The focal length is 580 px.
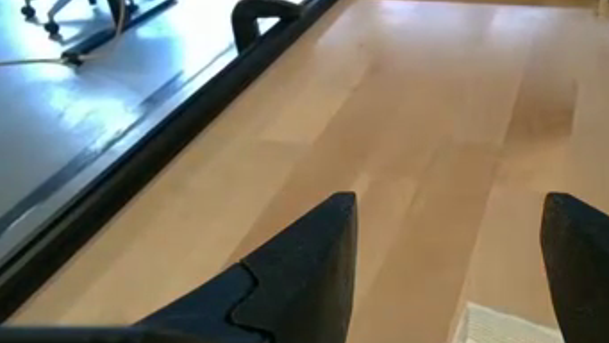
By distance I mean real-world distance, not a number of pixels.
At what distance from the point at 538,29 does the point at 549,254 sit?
524 mm

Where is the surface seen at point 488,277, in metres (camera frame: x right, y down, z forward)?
(0.103, 0.060, 0.318)

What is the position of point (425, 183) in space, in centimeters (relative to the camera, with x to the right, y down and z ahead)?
(8.4, 0.8, 39.3)

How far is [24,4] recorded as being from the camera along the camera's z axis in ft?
10.405

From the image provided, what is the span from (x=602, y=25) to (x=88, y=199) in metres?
0.487

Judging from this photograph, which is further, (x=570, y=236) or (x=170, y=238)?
(x=170, y=238)

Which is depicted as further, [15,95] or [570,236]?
[15,95]

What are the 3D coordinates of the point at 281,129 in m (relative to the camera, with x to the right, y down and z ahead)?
(-0.017, -0.034, 0.475)

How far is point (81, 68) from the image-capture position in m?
2.614

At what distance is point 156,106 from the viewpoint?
2267 millimetres

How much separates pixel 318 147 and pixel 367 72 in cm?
12.2

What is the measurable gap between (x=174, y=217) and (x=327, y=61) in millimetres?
232

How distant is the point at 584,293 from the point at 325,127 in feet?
1.279

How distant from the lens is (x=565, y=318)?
9.0 centimetres

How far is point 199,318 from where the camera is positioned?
65 mm

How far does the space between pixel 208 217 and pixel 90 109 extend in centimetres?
206.0

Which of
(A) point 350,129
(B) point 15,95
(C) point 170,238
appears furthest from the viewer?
(B) point 15,95

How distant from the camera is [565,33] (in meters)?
0.539

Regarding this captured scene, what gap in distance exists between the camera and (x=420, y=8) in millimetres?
638

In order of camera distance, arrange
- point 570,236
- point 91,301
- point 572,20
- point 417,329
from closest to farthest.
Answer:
point 570,236
point 417,329
point 91,301
point 572,20

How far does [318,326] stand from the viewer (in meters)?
0.077

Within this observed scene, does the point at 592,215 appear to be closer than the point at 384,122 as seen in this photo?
Yes

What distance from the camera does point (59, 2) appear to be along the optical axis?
3.006 metres
